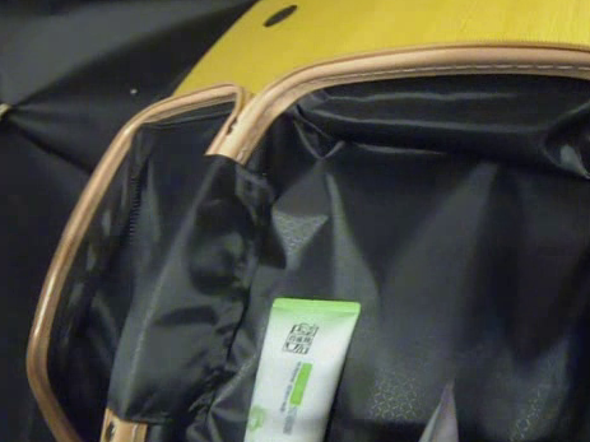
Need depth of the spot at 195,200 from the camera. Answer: 0.210 m
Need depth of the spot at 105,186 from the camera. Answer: 0.387 m
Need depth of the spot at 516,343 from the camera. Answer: 0.132 m
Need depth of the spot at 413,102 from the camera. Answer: 0.183 m
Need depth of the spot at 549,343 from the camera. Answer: 0.122 m
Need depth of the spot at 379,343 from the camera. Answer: 0.170 m
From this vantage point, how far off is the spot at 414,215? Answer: 0.192 m
